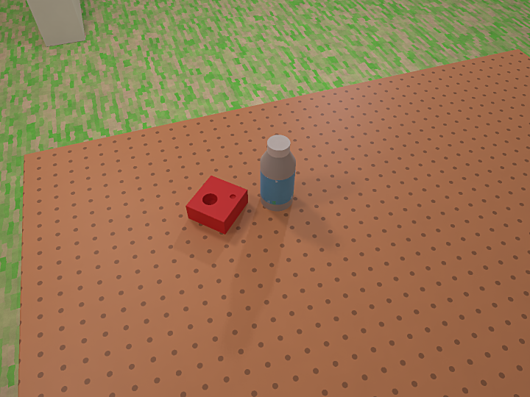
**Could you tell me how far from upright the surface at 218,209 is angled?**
~90°.

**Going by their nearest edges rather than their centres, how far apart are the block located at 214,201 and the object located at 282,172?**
~1.9 cm.

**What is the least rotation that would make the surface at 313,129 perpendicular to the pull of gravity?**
~0°.

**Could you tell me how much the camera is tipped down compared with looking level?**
~50°.

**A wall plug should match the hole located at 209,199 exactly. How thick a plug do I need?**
~2.1 cm.

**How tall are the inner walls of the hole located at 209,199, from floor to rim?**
~1.4 cm.

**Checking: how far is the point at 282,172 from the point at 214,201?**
~11.6 cm.

